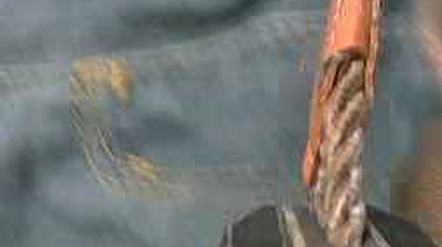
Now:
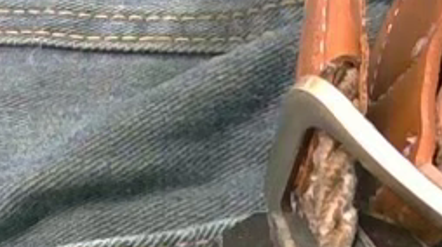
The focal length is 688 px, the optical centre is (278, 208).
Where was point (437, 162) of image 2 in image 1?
moved
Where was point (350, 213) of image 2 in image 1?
moved
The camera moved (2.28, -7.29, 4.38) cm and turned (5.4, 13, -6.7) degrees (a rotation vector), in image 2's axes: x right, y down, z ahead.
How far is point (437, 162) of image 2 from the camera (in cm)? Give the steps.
In image 1: it moved, so can't triangulate
Estimated depth ≈ 8.3 cm
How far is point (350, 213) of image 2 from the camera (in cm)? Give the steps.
In image 1: it moved, so can't triangulate
Estimated depth ≈ 7.8 cm
